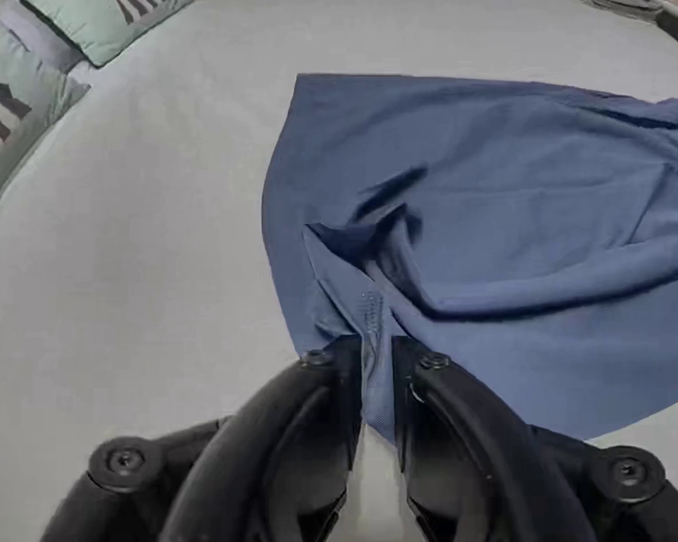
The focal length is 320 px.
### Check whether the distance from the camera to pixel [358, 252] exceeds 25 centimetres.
no

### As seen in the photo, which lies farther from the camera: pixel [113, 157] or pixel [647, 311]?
pixel [113, 157]

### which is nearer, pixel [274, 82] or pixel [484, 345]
pixel [484, 345]

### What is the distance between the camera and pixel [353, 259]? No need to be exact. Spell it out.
nineteen centimetres

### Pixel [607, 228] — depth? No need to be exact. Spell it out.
sixteen centimetres

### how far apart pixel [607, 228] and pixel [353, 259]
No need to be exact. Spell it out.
seventeen centimetres

